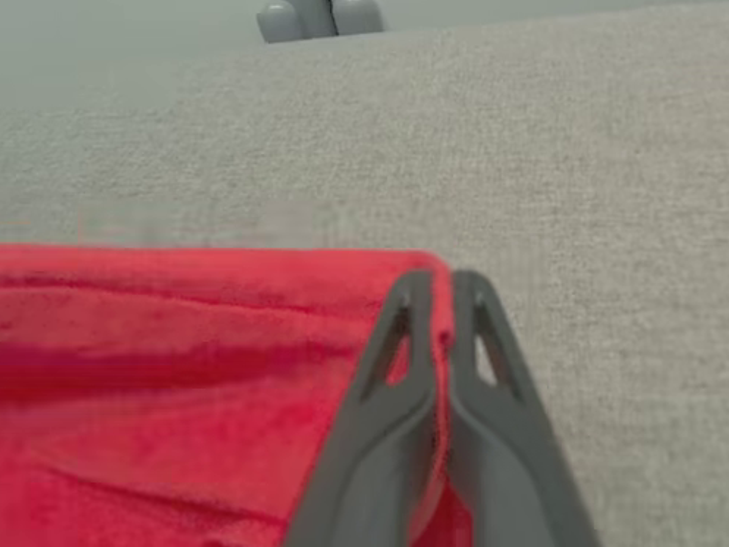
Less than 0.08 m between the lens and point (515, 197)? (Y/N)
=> N
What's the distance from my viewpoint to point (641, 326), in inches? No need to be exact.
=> 6 in
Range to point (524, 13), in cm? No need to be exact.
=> 57 cm
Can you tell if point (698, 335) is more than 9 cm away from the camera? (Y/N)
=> Y
